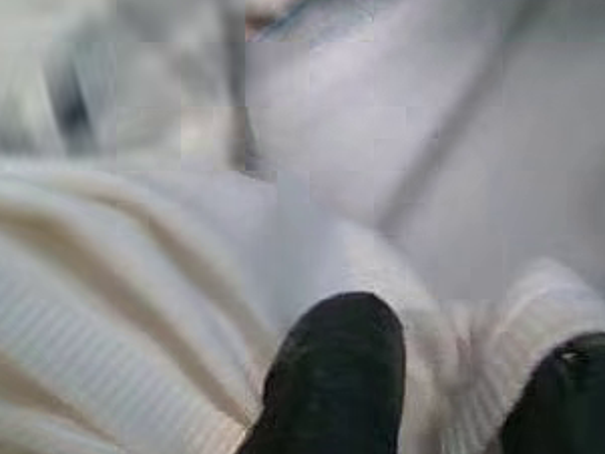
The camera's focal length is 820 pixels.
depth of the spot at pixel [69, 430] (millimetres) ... 96
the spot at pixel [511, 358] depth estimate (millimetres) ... 80
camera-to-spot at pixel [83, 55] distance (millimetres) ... 307
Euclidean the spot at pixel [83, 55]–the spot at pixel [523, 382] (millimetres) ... 262
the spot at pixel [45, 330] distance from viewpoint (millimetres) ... 97
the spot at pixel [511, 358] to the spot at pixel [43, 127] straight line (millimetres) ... 247
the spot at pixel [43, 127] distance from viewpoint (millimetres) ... 296
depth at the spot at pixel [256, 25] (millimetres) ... 310
